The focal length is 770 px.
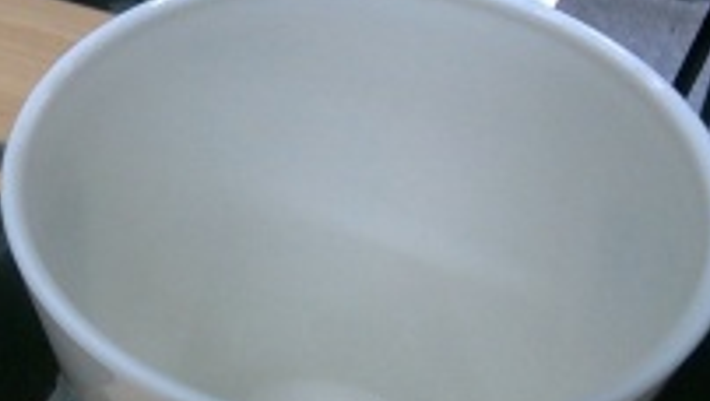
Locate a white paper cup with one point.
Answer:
(360, 304)

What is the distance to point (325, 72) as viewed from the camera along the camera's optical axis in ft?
0.339

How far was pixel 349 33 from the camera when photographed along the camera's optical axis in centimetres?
10.0

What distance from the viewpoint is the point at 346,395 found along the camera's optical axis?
5.76 inches

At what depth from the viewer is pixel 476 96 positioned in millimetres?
100

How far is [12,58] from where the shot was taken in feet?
1.301

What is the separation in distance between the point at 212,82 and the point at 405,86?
26mm

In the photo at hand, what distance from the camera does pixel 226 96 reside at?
0.099 metres

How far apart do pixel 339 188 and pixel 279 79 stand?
2.3cm

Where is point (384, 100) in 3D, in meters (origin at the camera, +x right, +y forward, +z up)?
(0.004, 0.106, 0.014)

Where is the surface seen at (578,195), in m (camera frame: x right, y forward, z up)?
(0.026, 0.095, 0.001)

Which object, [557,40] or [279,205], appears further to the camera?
[279,205]

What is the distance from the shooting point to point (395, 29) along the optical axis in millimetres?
99

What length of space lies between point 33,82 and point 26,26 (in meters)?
0.059

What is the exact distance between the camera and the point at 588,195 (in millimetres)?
94
